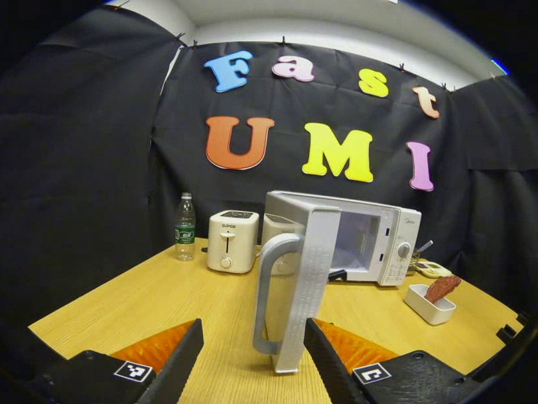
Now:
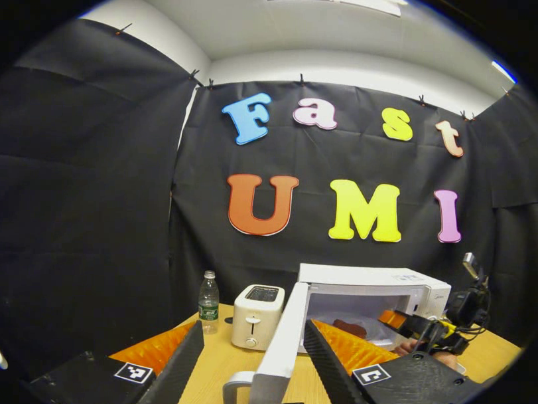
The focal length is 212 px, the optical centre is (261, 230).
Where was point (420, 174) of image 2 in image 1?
[393, 126]
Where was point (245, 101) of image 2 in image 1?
[227, 57]
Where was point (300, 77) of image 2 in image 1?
[282, 39]
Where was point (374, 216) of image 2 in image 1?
[346, 156]
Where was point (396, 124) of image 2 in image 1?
[372, 82]
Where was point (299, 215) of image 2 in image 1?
[274, 152]
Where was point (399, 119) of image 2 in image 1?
[376, 79]
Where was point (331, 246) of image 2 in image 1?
[304, 181]
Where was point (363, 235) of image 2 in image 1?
[335, 172]
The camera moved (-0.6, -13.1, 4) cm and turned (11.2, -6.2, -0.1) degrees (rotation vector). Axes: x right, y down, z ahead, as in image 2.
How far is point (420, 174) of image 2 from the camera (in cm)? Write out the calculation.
Match in image 1: (393, 126)
Lens distortion: too large to triangulate
Depth ≈ 78.3 cm
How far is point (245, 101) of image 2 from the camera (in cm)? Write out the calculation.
Match in image 1: (227, 57)
Lens distortion: too large to triangulate
Depth ≈ 94.5 cm
